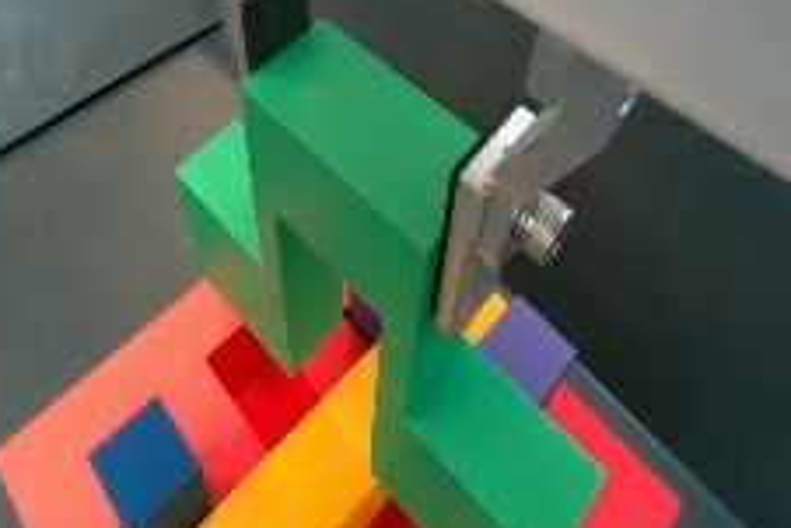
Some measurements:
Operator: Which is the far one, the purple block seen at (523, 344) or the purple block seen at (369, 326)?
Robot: The purple block seen at (369, 326) is the farther one.
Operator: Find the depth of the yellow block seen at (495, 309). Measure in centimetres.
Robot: About 26.4 centimeters.
